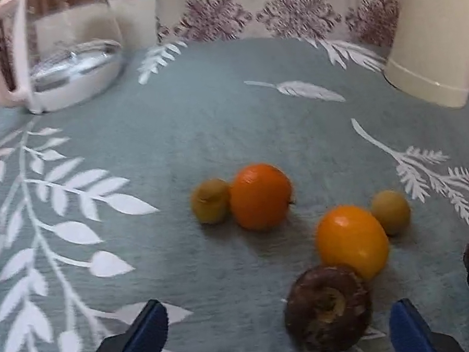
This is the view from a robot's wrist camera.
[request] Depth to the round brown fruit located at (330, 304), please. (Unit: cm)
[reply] 13.7
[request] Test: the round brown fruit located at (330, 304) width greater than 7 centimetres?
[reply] No.
